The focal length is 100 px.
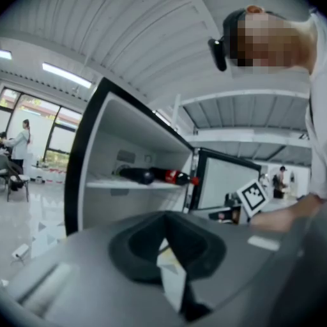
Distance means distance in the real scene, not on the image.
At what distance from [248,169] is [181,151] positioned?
0.372 m

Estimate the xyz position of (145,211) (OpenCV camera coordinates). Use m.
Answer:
(-0.097, 0.266, 0.499)

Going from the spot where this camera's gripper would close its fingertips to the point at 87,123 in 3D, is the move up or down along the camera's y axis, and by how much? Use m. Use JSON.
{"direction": "up", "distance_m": 0.113}

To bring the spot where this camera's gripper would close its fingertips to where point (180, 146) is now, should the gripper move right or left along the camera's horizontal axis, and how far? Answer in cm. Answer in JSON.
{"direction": "right", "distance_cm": 5.6}

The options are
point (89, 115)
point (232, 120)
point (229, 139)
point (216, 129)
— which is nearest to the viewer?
point (89, 115)

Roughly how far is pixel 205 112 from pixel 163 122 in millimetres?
988

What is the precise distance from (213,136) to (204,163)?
38.9 centimetres

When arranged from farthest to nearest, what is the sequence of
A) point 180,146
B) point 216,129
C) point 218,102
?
point 216,129, point 218,102, point 180,146

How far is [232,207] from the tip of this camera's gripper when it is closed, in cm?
16.4

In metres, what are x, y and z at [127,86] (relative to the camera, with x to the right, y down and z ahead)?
(-0.809, -1.736, 1.749)

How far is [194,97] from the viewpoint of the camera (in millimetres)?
1543

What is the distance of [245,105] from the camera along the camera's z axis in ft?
2.201

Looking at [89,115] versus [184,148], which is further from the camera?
[184,148]

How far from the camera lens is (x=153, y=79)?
1.634m

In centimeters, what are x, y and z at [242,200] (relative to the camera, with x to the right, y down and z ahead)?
(16.7, 7.9, 16.1)

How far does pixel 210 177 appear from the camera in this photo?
391 millimetres

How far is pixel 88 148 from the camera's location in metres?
0.122

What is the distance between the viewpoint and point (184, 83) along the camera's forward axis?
5.230 ft

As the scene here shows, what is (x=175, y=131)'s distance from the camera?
11.59 inches

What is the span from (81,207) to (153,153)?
1.385 ft

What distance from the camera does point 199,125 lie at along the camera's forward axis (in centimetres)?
127.4

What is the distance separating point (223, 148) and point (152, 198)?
74.5cm

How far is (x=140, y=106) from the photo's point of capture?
0.183 meters

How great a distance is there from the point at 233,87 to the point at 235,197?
1851 millimetres

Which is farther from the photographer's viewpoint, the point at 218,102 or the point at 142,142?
the point at 218,102

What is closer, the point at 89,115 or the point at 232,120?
the point at 89,115

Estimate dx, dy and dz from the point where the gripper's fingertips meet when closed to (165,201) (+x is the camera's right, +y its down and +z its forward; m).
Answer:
(0.003, 0.128, 0.330)
